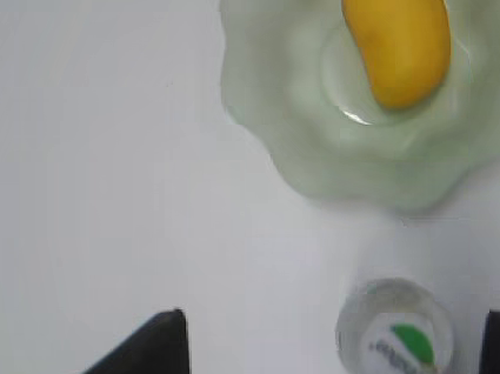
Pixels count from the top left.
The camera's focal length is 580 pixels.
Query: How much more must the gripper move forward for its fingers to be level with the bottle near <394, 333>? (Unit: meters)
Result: Approx. 0.090 m
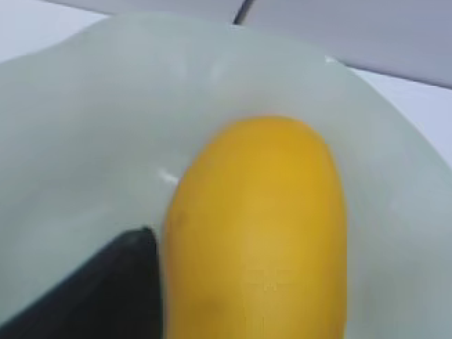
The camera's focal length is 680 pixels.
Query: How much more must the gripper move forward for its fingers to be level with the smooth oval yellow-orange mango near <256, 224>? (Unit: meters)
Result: Approx. 0.089 m
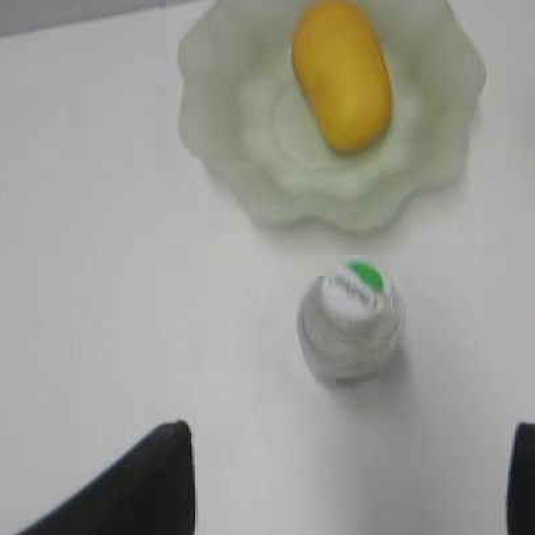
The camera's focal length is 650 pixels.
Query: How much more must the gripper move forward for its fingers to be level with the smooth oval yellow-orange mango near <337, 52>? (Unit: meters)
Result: Approx. 0.373 m
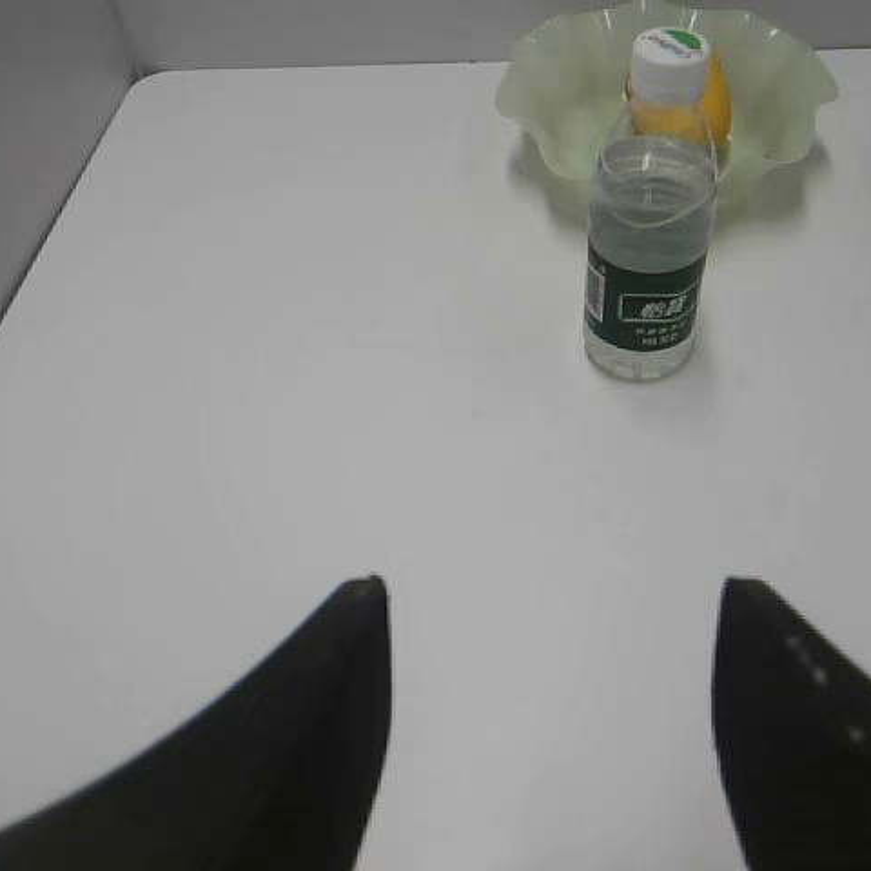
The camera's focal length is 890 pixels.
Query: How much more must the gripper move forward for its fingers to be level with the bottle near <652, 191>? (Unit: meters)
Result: Approx. 0.295 m
